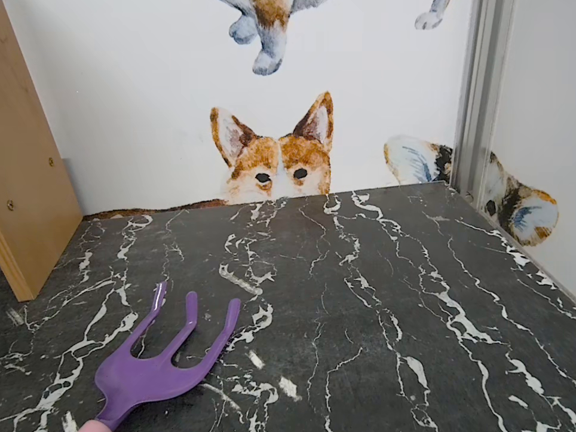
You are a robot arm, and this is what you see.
Operator: Estimate the distance that separates the toy fork seen at (x=154, y=370) and the surface at (x=328, y=119).
Options: 13.5 in | 7.3 in
Robot: 13.5 in
Operator: need distance the surface at (x=235, y=66) to the surface at (x=403, y=101)
Options: 27.5 in | 14.9 in | 4.4 in | 8.1 in
Robot: 8.1 in
Operator: By what amount is the surface at (x=441, y=163) deeper than the surface at (x=33, y=413)?
Options: 6.7 in | 4.2 in | 2.6 in | 10.8 in
Robot: 10.8 in
Operator: For the toy fork seen at (x=154, y=370) and the surface at (x=87, y=81), which is farther from the camera?
Options: the surface at (x=87, y=81) | the toy fork seen at (x=154, y=370)
Robot: the surface at (x=87, y=81)
Operator: How far off is the surface at (x=33, y=413) from the surface at (x=87, y=81)?
Options: 13.2 in | 29.0 in
Robot: 13.2 in
Operator: Calculate the distance from the surface at (x=441, y=163) to the surface at (x=435, y=168).
Robot: 0.4 in
Operator: What depth does the camera see the surface at (x=435, y=168) at?
Options: 31.3 in | 21.4 in | 66.9 in | 45.8 in
Robot: 21.4 in
